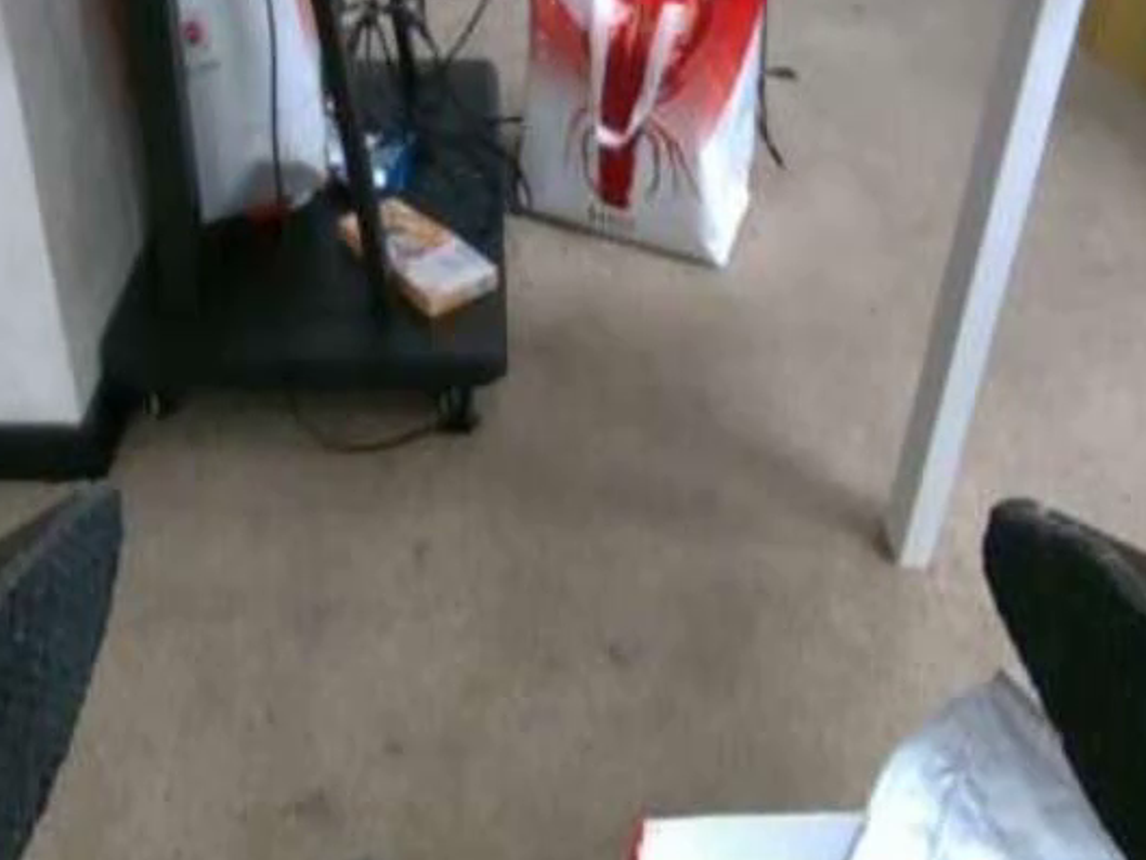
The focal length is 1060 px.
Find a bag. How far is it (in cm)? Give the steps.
Position in the image: (646, 31)
Edges: (529, 65), (758, 88)
Apparent span = sqrt((758 - 529)**2 + (88 - 65)**2) = 230 px
Actual span ~ 28.6 cm
Distance from the camera = focal length * actual span / apparent span = 1060 * 28.6 / 230 = 131.8 cm
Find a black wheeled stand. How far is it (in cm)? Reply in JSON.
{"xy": [241, 302], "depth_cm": 113.0}
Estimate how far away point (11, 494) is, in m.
1.030
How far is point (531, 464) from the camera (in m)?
1.078
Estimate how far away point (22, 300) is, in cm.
97.0
